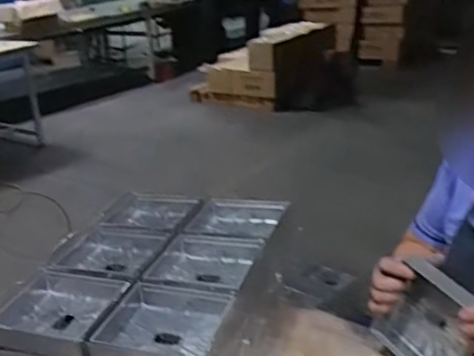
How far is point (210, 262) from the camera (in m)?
0.81
